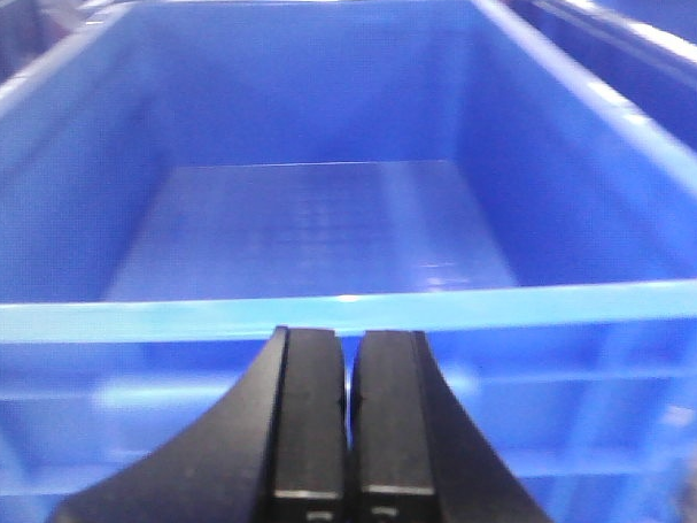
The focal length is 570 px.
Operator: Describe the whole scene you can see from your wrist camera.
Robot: A blue rectangular bin with a lighter blue rim fills most of the view, and there is nothing inside it. Two dark gripper fingers reach up from the bottom of the image, side by side in front of the bin. Another blue edge with a pale rim shows at the upper right, and some blurry greyish areas are visible near the corners.
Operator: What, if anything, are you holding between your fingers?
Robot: Nothing
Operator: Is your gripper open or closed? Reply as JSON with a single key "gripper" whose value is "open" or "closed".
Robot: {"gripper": "closed"}
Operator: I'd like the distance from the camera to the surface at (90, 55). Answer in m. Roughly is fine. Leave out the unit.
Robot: 0.42
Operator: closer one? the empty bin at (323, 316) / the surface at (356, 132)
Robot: empty bin at (323, 316)
